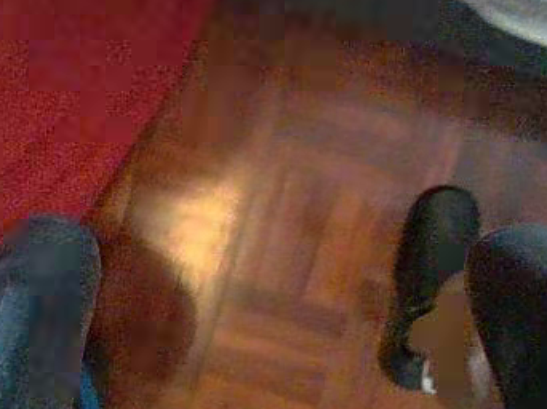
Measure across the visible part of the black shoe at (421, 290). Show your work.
Physical size ≈ 19.8 cm
Endpoints: (392, 380), (455, 188)
Apparent size = √((455 - 392)² + (380 - 188)²) = 202 px
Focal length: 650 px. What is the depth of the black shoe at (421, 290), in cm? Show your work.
Depth = focal length · physical size / apparent size = 650 · 19.8 / 202 = 63.7 cm
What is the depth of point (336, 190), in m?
0.639
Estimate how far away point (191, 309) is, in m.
0.668
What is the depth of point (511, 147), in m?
0.613
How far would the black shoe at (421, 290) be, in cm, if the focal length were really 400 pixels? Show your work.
Depth = focal length · physical size / apparent size = 400 · 19.8 / 202 = 39.2 cm
